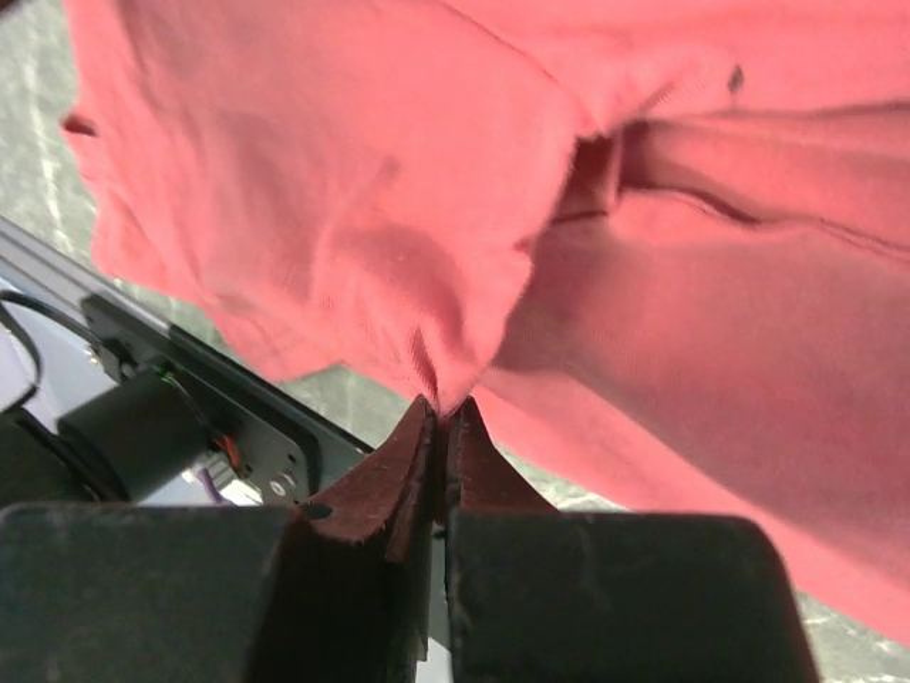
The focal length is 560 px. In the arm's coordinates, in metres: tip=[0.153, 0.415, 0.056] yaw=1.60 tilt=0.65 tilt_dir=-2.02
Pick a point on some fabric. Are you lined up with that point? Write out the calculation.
Fabric: pixel (356, 214)
Where the gripper would land if lowered vertically: (503, 354)
Error right in the image ≈ -0.049 m
Error up in the image ≈ 0.036 m
Image right, in the arm's axes = (cos(yaw), sin(yaw)) = (cos(1.60), sin(1.60)) = (-0.029, 1.000)
Image up, in the arm's axes = (-sin(yaw), cos(yaw)) = (-1.000, -0.029)
Move = error right × image right + error up × image up = -0.049 × (-0.029, 1.000) + 0.036 × (-1.000, -0.029) = (-0.035, -0.050) m
New position = tip + move = (0.153, 0.415) + (-0.035, -0.050) = (0.118, 0.365) m
Distance to move = √((-0.035)² + (-0.050)²) = 0.061 m
Lined up (within 0.02 m)? 0.061 ≥ 0.02, so no
